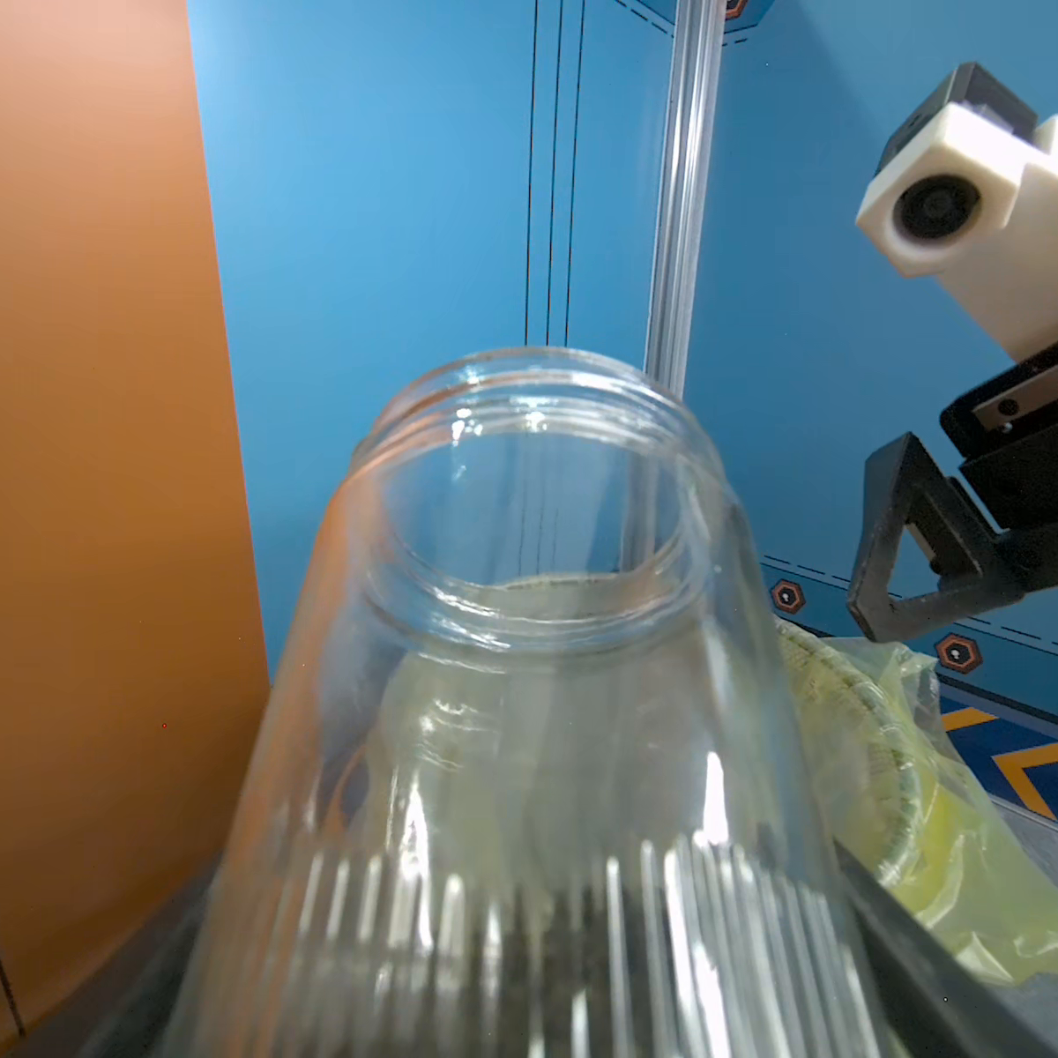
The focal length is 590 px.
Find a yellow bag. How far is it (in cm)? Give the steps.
Pixel: (911, 813)
Endpoints: (812, 635), (1020, 981)
Size in the image = sqrt((1020 - 812)^2 + (981 - 635)^2) = 404 px
True size: about 17.9 cm
Depth = focal length * true size / size in the image = 590 * 17.9 / 404 = 26.1 cm
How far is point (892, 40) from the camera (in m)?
0.610
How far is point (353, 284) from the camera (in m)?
0.479
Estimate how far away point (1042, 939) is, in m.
0.194
